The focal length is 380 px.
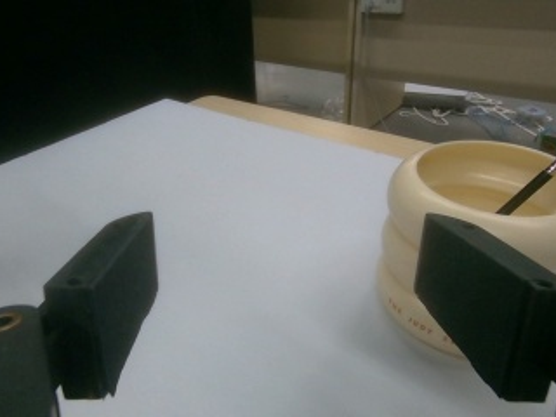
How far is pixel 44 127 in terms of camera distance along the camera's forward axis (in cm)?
107.2

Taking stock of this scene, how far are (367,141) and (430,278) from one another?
1.392ft

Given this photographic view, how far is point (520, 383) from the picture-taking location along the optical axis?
0.075m

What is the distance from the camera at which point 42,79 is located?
103.1 cm

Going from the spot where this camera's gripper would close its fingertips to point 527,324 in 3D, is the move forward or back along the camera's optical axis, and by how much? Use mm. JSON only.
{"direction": "back", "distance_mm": 42}

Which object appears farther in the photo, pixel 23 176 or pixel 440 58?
pixel 440 58

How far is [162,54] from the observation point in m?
1.346

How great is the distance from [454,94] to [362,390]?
206.7 centimetres

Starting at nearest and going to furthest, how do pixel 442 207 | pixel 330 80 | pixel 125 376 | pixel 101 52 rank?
1. pixel 442 207
2. pixel 125 376
3. pixel 101 52
4. pixel 330 80

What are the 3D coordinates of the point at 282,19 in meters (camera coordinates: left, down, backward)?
(-0.016, -0.827, -1.654)

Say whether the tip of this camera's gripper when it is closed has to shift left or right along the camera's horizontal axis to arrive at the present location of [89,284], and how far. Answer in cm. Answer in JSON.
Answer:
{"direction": "left", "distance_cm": 3.3}

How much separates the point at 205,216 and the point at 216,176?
0.072 meters

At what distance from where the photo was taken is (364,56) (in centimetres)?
156.4

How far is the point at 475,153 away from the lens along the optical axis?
9.53 inches

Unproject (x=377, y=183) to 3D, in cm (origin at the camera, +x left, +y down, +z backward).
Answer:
(-10.0, -2.5, -38.9)

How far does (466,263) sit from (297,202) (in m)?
0.286

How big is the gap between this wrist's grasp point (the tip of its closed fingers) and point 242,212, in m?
0.250

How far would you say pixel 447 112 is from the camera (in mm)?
1968

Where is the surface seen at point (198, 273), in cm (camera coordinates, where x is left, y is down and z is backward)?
(6.3, 5.2, -29.8)

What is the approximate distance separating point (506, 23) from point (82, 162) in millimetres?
1379

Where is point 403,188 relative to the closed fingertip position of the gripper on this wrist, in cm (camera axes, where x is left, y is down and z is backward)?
(-6.7, -1.7, -9.7)

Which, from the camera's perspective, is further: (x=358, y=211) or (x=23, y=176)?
(x=23, y=176)

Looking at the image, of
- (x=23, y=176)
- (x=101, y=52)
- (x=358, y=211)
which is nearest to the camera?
(x=358, y=211)

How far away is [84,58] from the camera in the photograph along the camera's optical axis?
1.113m

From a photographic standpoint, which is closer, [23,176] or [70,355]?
[70,355]

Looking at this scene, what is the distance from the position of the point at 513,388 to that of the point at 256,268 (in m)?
0.234

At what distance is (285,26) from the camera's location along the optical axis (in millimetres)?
1666
